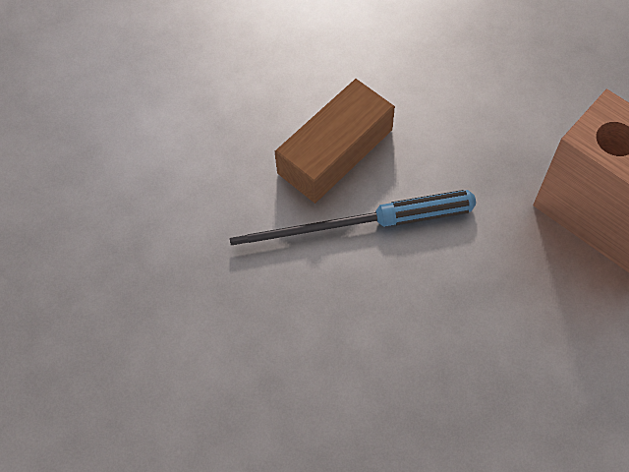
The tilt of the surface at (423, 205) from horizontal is 8 degrees.
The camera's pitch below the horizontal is 63 degrees.
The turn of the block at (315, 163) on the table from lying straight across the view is 47 degrees.
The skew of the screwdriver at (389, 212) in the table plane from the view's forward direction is 83 degrees.
